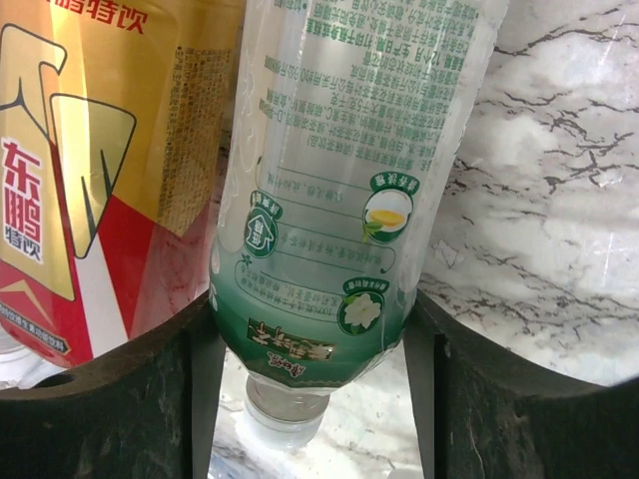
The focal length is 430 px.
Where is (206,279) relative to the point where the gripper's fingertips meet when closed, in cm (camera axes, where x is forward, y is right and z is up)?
(4.6, -4.9, 0.1)

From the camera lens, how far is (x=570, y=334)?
15.1 centimetres

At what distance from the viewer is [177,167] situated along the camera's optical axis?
0.453ft

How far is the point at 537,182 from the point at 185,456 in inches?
4.97

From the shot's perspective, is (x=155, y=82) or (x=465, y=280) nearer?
(x=155, y=82)

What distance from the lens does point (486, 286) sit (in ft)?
0.512

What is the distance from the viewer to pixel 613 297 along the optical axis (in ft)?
0.461

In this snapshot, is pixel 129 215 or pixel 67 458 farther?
pixel 129 215

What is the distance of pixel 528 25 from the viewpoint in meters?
0.122

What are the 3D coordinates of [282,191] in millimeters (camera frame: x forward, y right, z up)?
(98, -8, 11)

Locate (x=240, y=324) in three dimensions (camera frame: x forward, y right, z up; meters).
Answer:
(0.114, -0.021, -0.022)

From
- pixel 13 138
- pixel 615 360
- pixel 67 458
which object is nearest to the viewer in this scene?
pixel 67 458

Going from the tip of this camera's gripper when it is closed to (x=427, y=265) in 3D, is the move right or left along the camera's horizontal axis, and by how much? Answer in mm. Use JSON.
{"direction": "right", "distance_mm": 42}

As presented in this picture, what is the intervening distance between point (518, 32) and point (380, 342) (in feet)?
0.320

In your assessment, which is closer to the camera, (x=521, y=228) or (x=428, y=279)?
(x=521, y=228)

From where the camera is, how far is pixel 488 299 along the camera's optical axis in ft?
0.517

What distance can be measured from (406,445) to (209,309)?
13.0 centimetres

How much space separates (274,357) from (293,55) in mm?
73

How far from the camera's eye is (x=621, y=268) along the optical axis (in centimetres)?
13.6

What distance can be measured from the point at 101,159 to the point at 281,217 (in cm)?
5.9

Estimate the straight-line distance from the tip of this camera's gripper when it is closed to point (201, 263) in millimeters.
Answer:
61

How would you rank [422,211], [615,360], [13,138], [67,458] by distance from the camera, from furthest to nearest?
[615,360], [13,138], [422,211], [67,458]

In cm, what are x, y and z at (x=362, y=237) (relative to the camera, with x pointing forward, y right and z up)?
(10.0, 1.0, 0.1)

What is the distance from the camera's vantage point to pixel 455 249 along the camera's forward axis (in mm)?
155

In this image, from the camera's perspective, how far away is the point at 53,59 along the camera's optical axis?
11.1cm

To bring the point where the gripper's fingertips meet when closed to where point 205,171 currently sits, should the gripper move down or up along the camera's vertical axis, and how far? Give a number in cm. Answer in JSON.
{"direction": "up", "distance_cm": 4.3}

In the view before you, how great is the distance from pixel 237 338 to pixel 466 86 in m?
0.084
